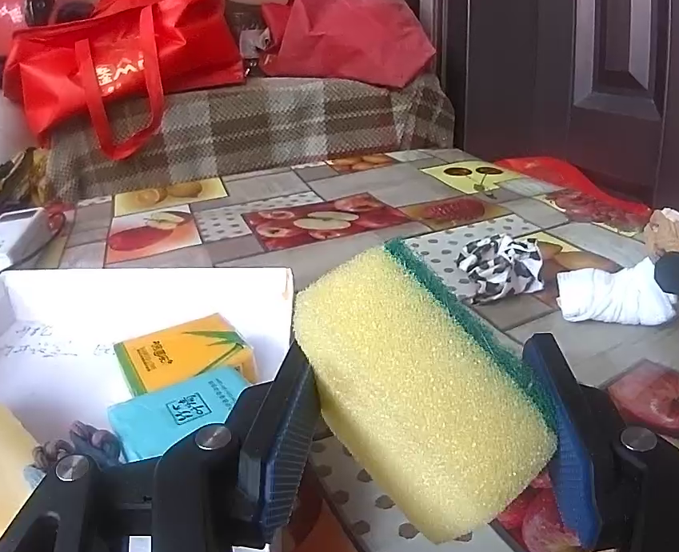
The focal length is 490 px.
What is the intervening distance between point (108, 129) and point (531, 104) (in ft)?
2.704

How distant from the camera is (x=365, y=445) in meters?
0.099

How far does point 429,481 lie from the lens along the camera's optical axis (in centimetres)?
8.9

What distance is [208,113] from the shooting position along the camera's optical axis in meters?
0.760

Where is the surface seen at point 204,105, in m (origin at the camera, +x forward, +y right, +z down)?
(0.752, -0.229, -0.271)

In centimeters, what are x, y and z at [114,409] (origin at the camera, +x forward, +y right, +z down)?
(21.5, -11.0, 6.5)

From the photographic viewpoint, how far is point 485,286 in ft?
1.134

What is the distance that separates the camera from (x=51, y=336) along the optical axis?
32.3 cm

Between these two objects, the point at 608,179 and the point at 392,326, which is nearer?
the point at 392,326

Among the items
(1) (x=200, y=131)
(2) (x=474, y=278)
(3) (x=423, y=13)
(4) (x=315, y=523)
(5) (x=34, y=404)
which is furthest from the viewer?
(3) (x=423, y=13)

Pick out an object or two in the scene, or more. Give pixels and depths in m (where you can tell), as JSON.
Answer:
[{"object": "dark braided tie", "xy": [81, 442]}, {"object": "orange tissue pack", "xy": [185, 350], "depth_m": 0.264}, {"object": "white box", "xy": [141, 290], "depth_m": 0.333}, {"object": "blue tissue pack", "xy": [173, 410], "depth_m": 0.218}, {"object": "yellow sponge", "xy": [421, 386], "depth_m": 0.095}]

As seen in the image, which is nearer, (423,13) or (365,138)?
(365,138)

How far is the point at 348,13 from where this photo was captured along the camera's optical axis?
0.758m

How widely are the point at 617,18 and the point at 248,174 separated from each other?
693 millimetres

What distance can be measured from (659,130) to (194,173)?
0.789 m

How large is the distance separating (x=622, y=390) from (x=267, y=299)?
232 mm

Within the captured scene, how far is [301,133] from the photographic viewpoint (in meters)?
0.817

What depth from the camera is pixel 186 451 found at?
0.079 metres
